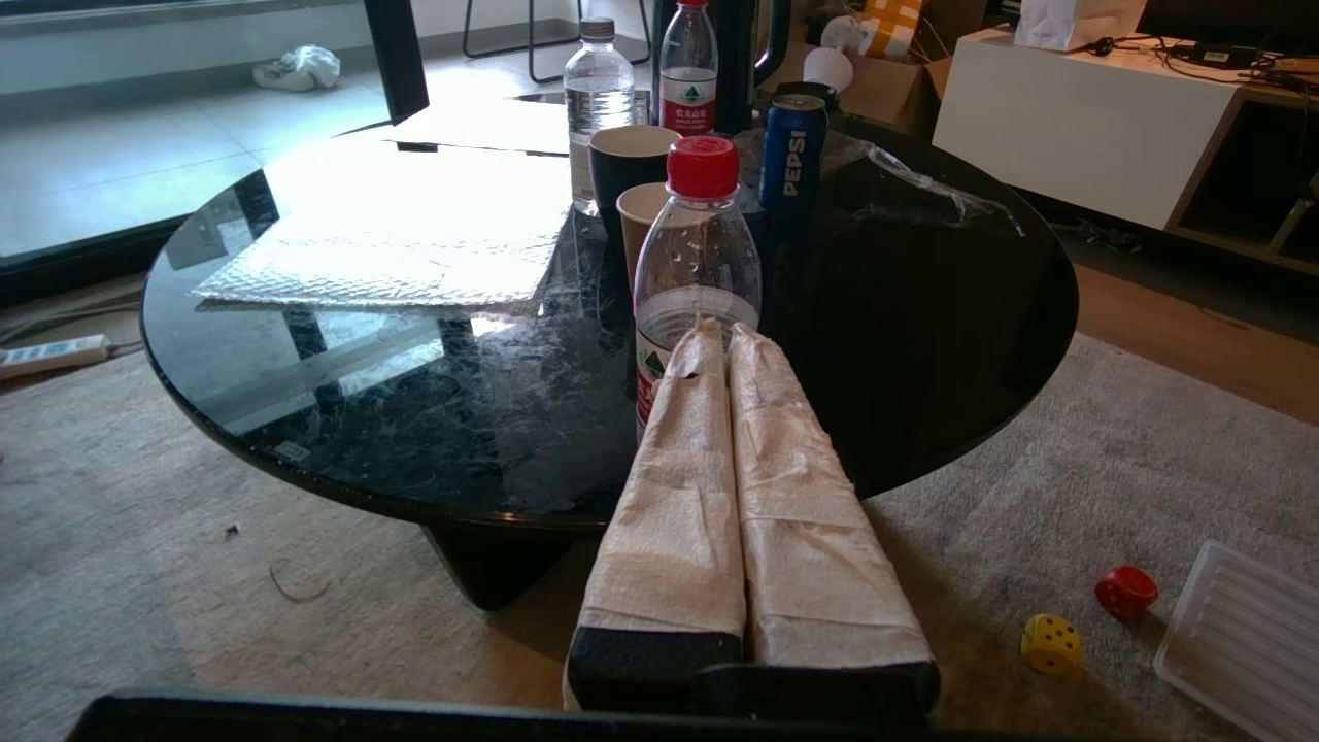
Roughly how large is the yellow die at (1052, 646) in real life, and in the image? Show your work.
True size ≈ 6.8 cm
Edges: (1048, 673), (1057, 615)
Size in the image = √((1057 − 1048)² + (673 − 615)²) = 59 px
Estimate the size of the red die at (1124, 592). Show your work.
True size ≈ 6.6 cm
Edges: (1107, 610), (1144, 573)
Size in the image = √((1144 − 1107)² + (610 − 573)²) = 52 px
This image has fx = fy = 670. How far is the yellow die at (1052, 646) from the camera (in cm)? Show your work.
Depth = focal length × true size / size in the image = 670 × 6.8 / 59 = 77.2 cm
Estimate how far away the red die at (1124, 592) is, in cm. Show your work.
Depth = focal length × true size / size in the image = 670 × 6.6 / 52 = 85.0 cm
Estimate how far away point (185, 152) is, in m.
1.685
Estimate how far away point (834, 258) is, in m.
0.687
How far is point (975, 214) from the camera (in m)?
0.766
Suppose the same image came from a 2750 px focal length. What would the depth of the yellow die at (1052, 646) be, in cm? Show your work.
Depth = focal length × true size / size in the image = 2750 × 6.8 / 59 = 316.9 cm
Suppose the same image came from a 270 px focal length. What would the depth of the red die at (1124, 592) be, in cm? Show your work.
Depth = focal length × true size / size in the image = 270 × 6.6 / 52 = 34.3 cm
